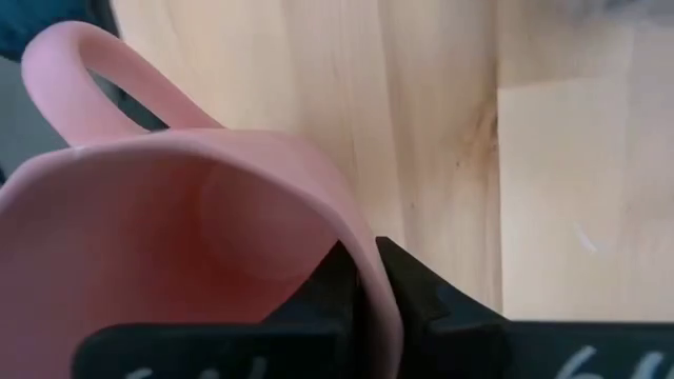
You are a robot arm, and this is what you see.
distance camera the pink mug at (x=191, y=232)
Tell me briefly.
About 5 in from the camera.
Does the point at (x=657, y=122) lie farther from the camera than the point at (x=26, y=285)?
yep
how far away is the point at (x=592, y=147) from the camera in this shot
Tell me briefly.
6 in from the camera.
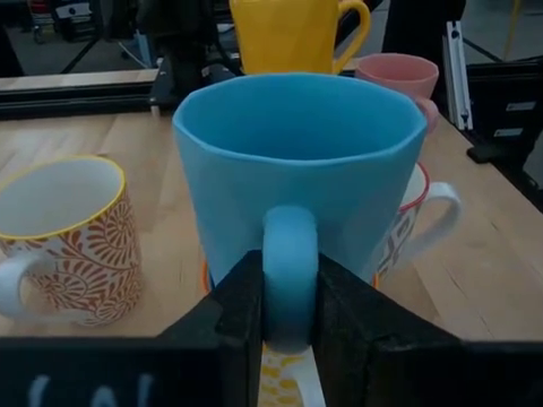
distance camera the yellow-patterned mug at (x=279, y=373)
Tell me briefly.
About 7 in from the camera.
Does the point at (x=161, y=296) lie farther from the camera than the point at (x=359, y=189)?
yep
how far away is the point at (x=466, y=276) from the camera in this shot
Tell me briefly.
12 in from the camera.
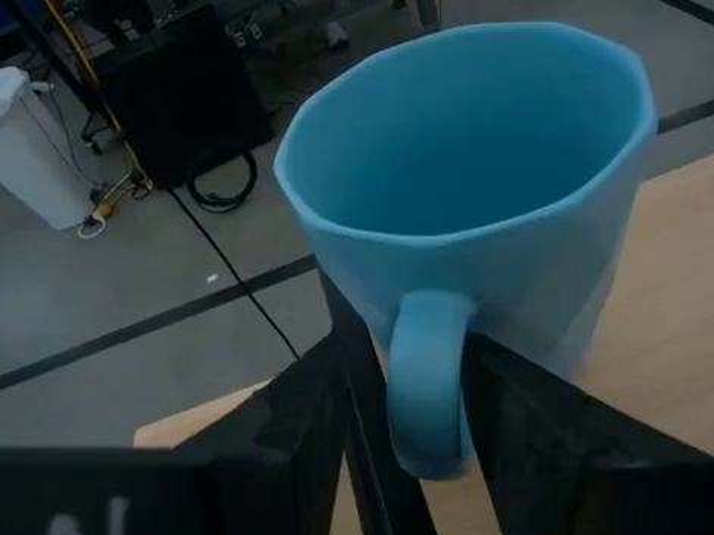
distance camera the blue mug at (x=470, y=193)
Tell me briefly.
About 7 in from the camera.
Does the point at (x=20, y=231) lie farther from the camera than the point at (x=208, y=38)?
yep
how far away is the point at (x=669, y=155) from the camera in this shot
Tell me briefly.
62 in from the camera.
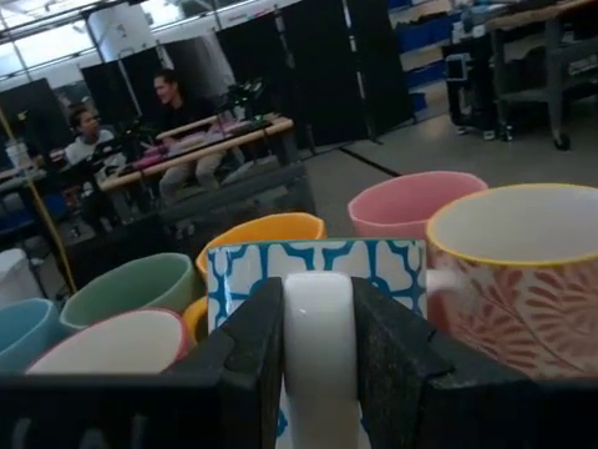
distance camera the desk at (x=238, y=141)
Tell me briefly.
About 100 in from the camera.
Does the point at (x=355, y=181) lie farther from the camera than the point at (x=383, y=64)?
nope
how far away is the point at (x=111, y=235) from the camera in this shot
Tell me briefly.
93 in from the camera.
